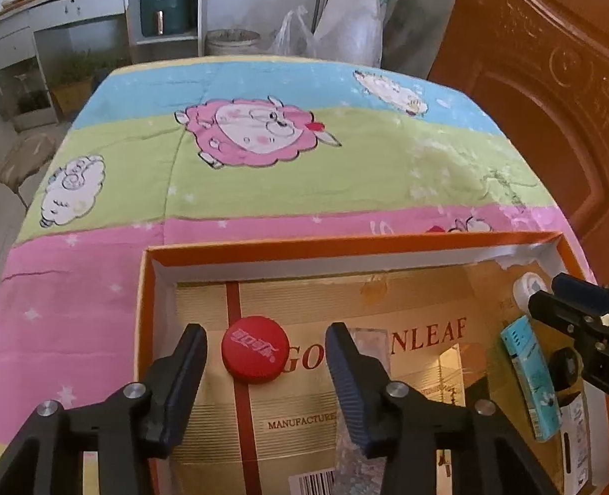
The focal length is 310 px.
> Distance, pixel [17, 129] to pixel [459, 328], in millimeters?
About 2058 mm.
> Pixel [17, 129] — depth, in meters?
I'd say 1.066 m.
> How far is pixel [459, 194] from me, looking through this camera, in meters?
The depth is 0.237 m.
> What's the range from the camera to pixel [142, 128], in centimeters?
21.8 cm, roughly.
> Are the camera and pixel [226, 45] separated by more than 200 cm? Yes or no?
no
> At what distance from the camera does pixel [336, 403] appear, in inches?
The camera is 4.9 in from pixel [336, 403].
